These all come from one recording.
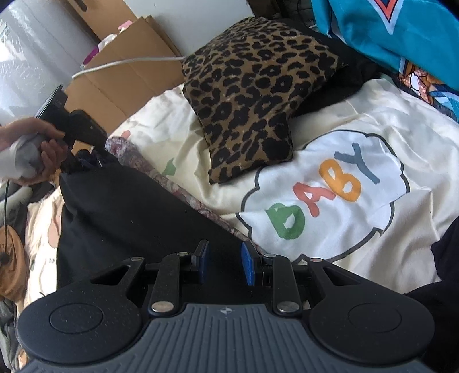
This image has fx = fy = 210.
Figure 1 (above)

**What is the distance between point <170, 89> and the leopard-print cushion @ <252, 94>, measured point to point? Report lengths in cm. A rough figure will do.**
35

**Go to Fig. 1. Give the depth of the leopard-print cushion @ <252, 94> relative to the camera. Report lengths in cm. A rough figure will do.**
22

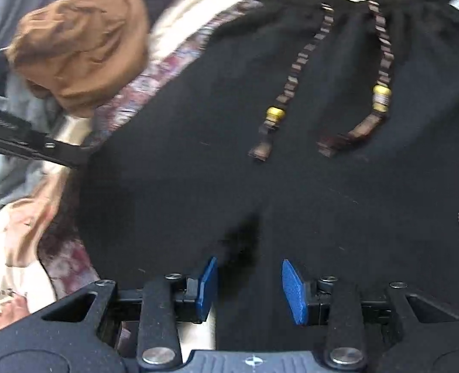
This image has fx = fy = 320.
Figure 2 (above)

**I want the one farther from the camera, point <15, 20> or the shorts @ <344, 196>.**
point <15, 20>

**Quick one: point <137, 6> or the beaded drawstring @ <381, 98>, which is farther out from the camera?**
point <137, 6>

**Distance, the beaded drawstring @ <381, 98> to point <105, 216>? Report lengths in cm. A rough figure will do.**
30

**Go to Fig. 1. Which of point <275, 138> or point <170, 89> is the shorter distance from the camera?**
point <275, 138>

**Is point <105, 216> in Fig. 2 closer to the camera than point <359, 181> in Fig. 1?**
no

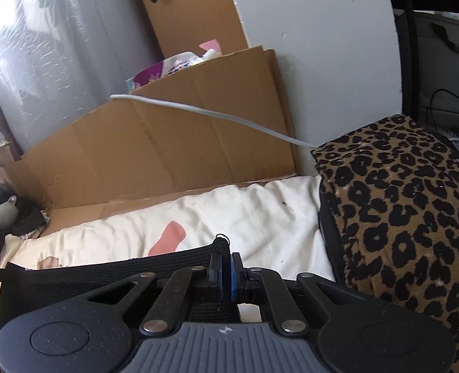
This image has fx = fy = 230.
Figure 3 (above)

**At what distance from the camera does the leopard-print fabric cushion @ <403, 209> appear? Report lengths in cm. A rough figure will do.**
16

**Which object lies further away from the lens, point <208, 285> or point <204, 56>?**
point <204, 56>

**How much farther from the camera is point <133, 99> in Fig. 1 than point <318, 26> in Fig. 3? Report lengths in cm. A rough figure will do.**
24

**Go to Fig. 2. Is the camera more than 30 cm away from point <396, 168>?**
no

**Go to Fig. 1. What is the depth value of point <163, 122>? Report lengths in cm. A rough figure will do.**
38

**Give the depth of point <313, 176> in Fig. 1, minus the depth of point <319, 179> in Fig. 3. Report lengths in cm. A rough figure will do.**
-15

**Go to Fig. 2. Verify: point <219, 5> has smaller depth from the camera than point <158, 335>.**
no

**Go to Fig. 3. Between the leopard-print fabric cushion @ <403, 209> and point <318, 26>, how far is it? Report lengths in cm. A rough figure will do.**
27

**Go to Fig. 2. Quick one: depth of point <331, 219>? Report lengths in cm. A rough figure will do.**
22

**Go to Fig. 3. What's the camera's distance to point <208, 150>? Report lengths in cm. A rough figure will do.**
39

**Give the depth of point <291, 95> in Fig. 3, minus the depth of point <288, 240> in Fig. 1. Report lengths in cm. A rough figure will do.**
15

